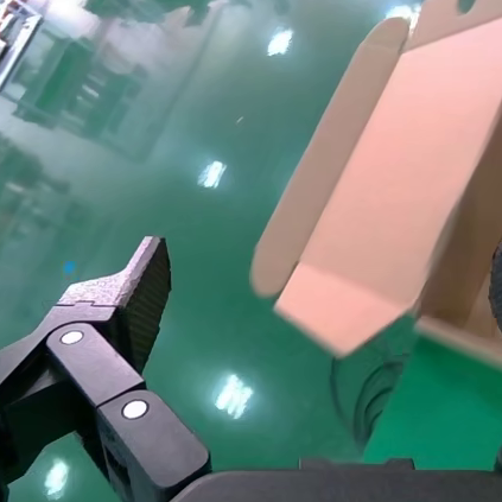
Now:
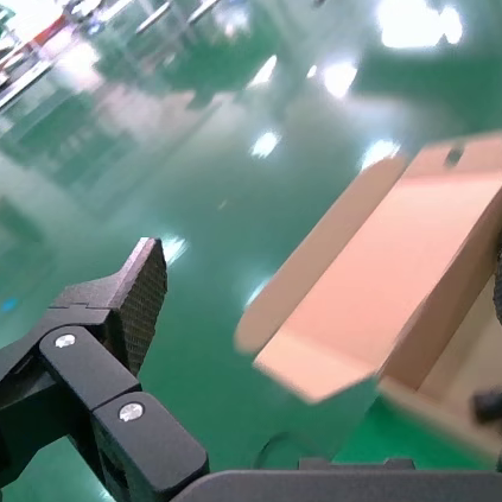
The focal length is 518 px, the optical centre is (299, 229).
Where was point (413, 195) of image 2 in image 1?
[426, 62]
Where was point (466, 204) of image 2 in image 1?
[495, 58]
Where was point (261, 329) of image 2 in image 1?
[276, 270]
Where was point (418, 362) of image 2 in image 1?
[464, 279]
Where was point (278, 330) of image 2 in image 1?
[295, 267]
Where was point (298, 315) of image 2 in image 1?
[317, 241]
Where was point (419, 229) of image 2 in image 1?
[439, 106]
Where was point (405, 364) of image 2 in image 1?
[446, 289]
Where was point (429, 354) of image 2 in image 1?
[477, 265]
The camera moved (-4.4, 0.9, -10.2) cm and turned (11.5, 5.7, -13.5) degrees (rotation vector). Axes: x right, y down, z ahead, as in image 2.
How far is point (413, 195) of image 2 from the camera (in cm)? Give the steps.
In image 1: (426, 62)
Lens distortion: small
Without the rotation = (426, 62) rotated by (-11.5, -5.7, 13.5) degrees = (391, 199)
Disparity in x = 391 − 413 = -22 px
Pixels from centre = 391 − 299 = 92 px
Depth = (focal length × move right − pixels from centre × move ahead) ÷ disparity = (518 × (-4.4) − 92 × (-10.2)) ÷ (-22) = (-2279.2 − (-938.4)) ÷ (-22) = -1340.8 ÷ (-22) = 60.9 cm
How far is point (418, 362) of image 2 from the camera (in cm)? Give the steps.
In image 1: (464, 279)
Lens distortion: small
Without the rotation = (464, 279) rotated by (-11.5, -5.7, 13.5) degrees = (387, 417)
Disparity in y = 417 − 362 = 55 px
Pixels from centre = 417 − 229 = 188 px
Depth = (focal length × move down − pixels from centre × move ahead) ÷ disparity = (518 × 0.9 − 188 × (-10.2)) ÷ 55 = (466.2 − (-1917.6)) ÷ 55 = 2383.8 ÷ 55 = 43.3 cm
